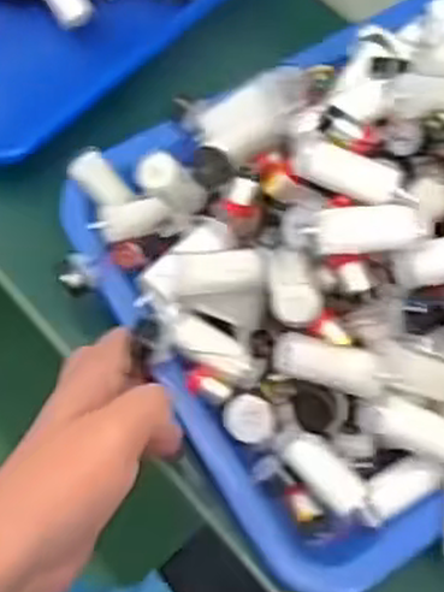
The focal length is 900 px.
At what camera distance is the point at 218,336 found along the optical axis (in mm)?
475

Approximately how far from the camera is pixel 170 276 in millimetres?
438

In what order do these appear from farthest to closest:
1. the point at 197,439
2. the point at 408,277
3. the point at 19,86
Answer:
the point at 19,86, the point at 197,439, the point at 408,277

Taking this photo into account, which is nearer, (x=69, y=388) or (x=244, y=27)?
(x=69, y=388)

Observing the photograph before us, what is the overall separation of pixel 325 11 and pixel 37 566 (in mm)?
423

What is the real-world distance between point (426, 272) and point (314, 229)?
56mm

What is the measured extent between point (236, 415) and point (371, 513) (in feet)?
0.273

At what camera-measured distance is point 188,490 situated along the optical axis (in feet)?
1.658

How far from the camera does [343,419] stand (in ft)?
1.440

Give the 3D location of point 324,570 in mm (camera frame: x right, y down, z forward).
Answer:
(48, 130, 460)

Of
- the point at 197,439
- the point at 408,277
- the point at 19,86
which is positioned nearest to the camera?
the point at 408,277

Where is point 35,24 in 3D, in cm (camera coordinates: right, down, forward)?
(-13.2, -19.2, 61.4)

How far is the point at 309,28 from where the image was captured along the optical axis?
0.633 metres

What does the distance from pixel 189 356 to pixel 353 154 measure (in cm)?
13.3

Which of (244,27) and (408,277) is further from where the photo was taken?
(244,27)

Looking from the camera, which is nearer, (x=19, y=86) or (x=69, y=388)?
(x=69, y=388)

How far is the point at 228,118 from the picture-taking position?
48.1 cm

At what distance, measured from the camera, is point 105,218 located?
1.594 feet

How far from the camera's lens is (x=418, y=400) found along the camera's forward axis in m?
0.463

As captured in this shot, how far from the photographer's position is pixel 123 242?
48.8cm

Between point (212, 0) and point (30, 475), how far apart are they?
1.177 ft

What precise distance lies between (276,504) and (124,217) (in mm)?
167

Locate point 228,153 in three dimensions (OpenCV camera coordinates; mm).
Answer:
(3, -75, 469)
